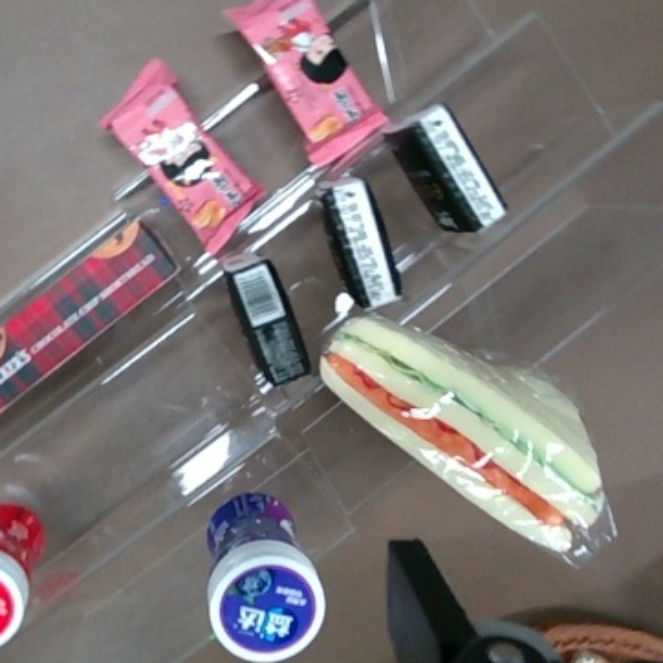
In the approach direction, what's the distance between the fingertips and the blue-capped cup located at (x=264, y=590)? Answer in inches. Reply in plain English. Around 6.4 in to go.
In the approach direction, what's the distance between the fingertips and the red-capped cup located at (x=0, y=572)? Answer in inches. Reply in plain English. Around 8.5 in to go.
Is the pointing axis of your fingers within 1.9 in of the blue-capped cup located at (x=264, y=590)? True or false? False.
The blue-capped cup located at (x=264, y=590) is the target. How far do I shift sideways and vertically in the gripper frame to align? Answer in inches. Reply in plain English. Move 1.0 in right and 4.0 in down.
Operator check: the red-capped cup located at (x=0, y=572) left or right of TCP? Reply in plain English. I'm going with left.
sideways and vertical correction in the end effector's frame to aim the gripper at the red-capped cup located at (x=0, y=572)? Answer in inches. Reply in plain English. It's 4.6 in left and 4.8 in down.
